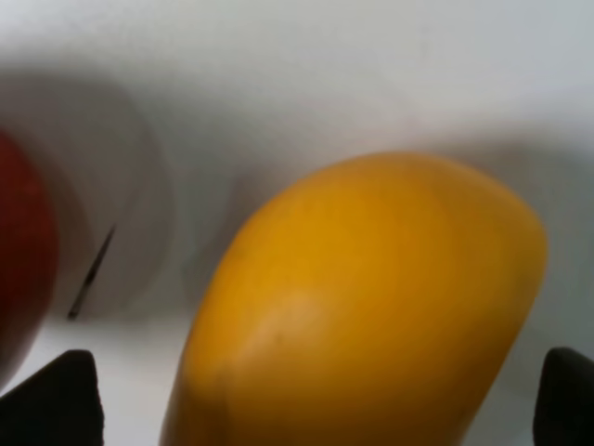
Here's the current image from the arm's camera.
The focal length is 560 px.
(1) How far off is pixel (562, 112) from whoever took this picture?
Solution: 4.5 inches.
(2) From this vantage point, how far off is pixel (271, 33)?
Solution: 4.6 inches.
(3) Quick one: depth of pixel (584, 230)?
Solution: 4.9 inches.
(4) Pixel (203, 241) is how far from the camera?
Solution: 5.4 inches.
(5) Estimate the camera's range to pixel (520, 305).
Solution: 3.7 inches.
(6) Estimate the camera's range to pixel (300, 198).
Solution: 3.8 inches.
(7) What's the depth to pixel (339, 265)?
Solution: 3.4 inches.
